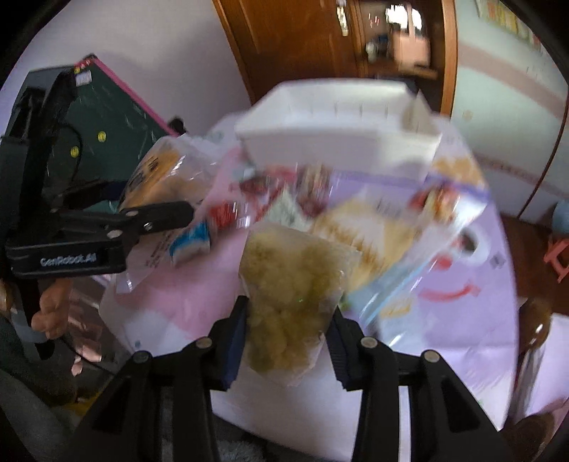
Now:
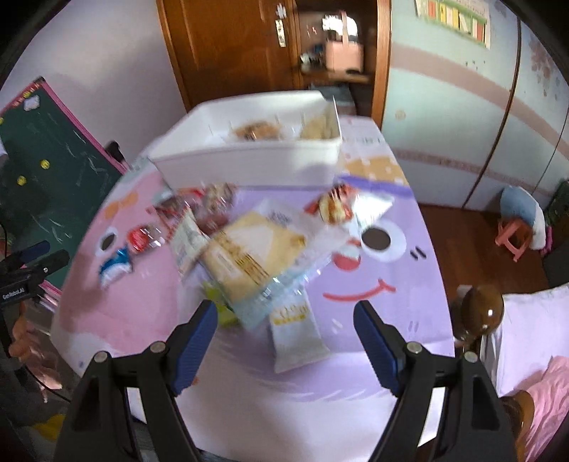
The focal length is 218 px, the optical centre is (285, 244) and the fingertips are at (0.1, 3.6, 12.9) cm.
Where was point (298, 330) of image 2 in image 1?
[402, 326]
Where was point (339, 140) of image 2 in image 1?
[438, 137]
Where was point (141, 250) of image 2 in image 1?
[224, 228]
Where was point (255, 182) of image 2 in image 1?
[348, 170]
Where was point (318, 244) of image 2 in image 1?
[425, 242]
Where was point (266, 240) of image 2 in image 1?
[378, 231]
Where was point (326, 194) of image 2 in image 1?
[432, 191]
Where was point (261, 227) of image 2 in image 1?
[369, 217]
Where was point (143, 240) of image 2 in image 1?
[227, 217]
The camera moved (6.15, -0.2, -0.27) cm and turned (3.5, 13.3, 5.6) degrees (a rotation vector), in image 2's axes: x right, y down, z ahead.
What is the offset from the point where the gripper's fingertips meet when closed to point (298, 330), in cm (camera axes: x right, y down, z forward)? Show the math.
In image 1: (402, 326)
Lens distortion: too large to triangulate
Depth ≈ 19.0 cm
Right of the camera ≈ 1.2 cm
Down from the camera ≈ 8.0 cm
From the fingertips = (right, down, depth) − fingertips = (1.2, 8.0, 19.0) − (0.1, 3.6, 12.9) = (1.1, 4.4, 6.1) cm
Between the fingers? no
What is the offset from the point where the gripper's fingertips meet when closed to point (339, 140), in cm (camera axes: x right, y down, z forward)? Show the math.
In image 1: (438, 137)
Lens distortion: too large to triangulate
Depth ≈ 25.0 cm
Right of the camera ≈ 6.9 cm
Down from the camera ≈ -13.3 cm
From the fingertips = (right, down, depth) − fingertips = (6.9, -13.3, 25.0) − (0.1, 3.6, 12.9) = (6.8, -16.9, 12.1) cm
Between the fingers? no
